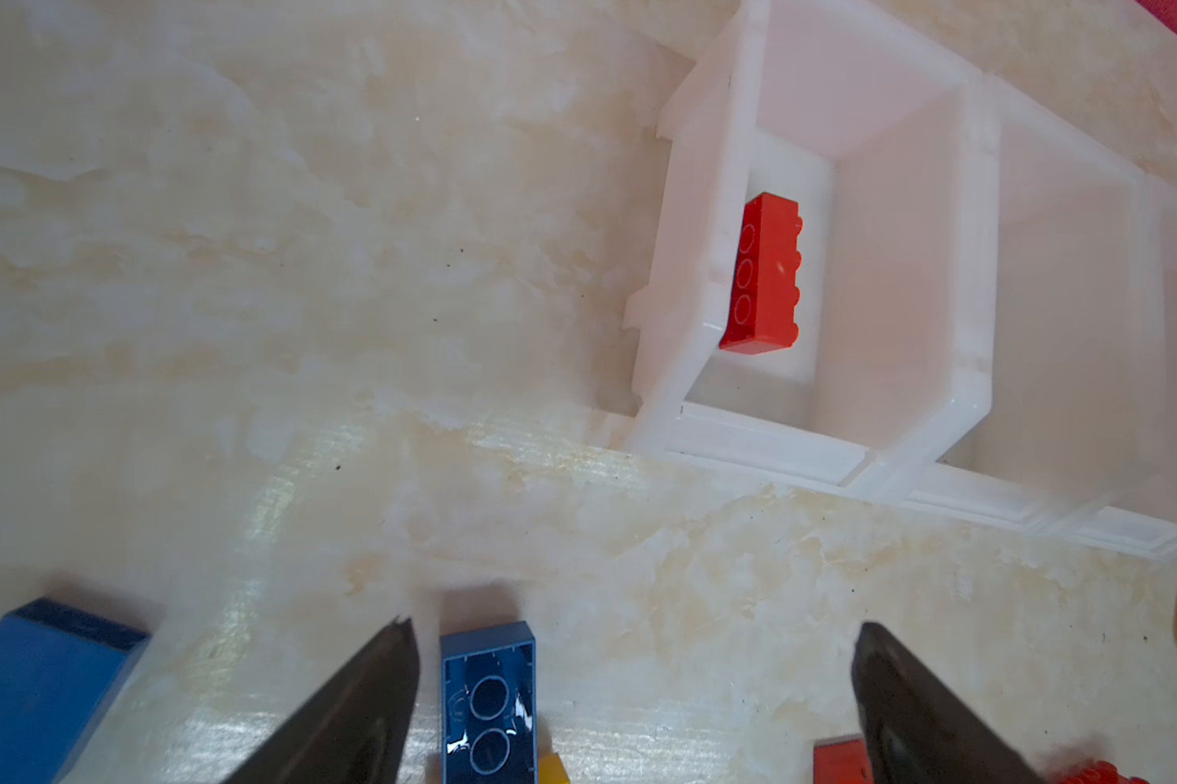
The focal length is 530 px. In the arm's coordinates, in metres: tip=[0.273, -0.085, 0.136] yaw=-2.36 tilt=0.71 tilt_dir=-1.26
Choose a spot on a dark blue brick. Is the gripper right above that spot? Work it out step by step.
Dark blue brick: at (488, 708)
Where the gripper would land: (513, 533)
Gap right in the picture: about -0.010 m
Gap up in the picture: about -0.051 m
Picture right, in the arm's axes = (cos(yaw), sin(yaw)) = (cos(-2.36), sin(-2.36)) = (-0.710, -0.704)
Picture up, in the arm's axes = (-sin(yaw), cos(yaw)) = (0.704, -0.710)
Move = gap right * picture right + gap up * picture up = -0.010 * (-0.710, -0.704) + (-0.051) * (0.704, -0.710) = (-0.029, 0.043) m
Goal = tip + move = (0.273, -0.085) + (-0.029, 0.043) = (0.244, -0.042) m
Distance to move = sqrt((-0.029)^2 + 0.043^2) = 0.052 m
Lined up (within 0.02 m)? 0.052 >= 0.02, so no
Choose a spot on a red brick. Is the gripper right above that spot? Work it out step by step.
Red brick: at (764, 276)
Where the gripper would land: (513, 533)
Gap right in the picture: about 0.100 m
Gap up in the picture: about 0.101 m
Picture right, in the arm's axes = (cos(yaw), sin(yaw)) = (cos(-2.36), sin(-2.36)) = (-0.710, -0.704)
Picture up, in the arm's axes = (-sin(yaw), cos(yaw)) = (0.704, -0.710)
Move = gap right * picture right + gap up * picture up = 0.100 * (-0.710, -0.704) + 0.101 * (0.704, -0.710) = (0.000, -0.142) m
Goal = tip + move = (0.273, -0.085) + (0.000, -0.142) = (0.273, -0.227) m
Distance to move = sqrt(0.000^2 + (-0.142)^2) = 0.142 m
Lined up (within 0.02 m)? 0.142 >= 0.02, so no
